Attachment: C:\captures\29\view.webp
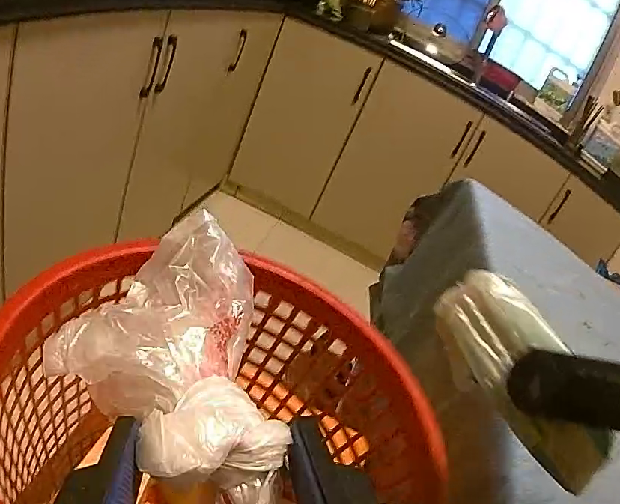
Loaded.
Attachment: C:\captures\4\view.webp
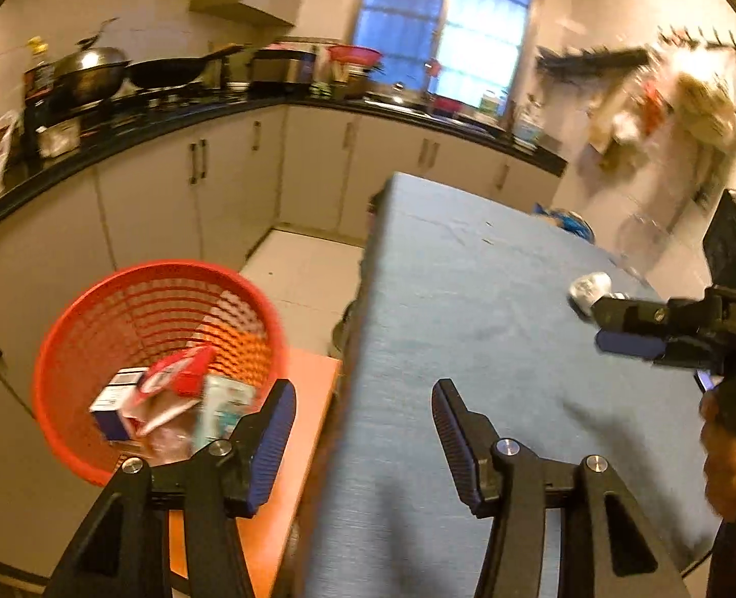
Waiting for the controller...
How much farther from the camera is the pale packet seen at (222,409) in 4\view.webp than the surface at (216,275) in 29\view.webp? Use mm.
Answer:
97
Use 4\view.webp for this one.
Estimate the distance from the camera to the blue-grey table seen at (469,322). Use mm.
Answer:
279
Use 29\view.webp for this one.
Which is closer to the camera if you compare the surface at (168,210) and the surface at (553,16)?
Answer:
surface at (168,210)
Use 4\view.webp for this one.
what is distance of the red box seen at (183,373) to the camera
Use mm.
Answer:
216
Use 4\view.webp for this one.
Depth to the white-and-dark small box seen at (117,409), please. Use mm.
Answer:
182
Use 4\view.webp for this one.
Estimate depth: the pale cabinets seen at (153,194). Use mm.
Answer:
637
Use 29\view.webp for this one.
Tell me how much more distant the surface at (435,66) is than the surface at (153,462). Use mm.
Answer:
1355
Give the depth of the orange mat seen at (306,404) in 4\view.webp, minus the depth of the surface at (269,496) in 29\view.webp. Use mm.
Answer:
268
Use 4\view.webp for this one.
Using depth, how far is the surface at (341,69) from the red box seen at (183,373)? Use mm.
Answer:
1594
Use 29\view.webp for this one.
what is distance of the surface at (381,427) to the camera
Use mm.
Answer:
228
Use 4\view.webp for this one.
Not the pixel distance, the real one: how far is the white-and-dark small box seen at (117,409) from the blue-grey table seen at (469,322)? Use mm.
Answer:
320
